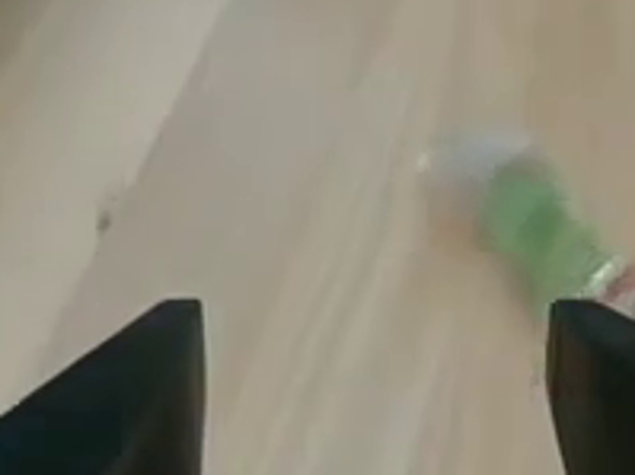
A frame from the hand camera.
| est. distance the spot at 362,237 to the spot at 422,285 (inches) | 0.8 |
| depth reading for the spot at 483,23 (inches) | 12.7 |
| the spot at 406,256 camera range (inches) | 11.1 |
| the spot at 279,199 depth value (inches) | 11.1 |
| the spot at 406,256 → the spot at 279,199 length (inches) | 1.5 |
| camera range to the spot at 556,269 (inches) | 11.2 |
| the spot at 483,23 ↔ the spot at 560,94 distance (inches) | 1.3 |
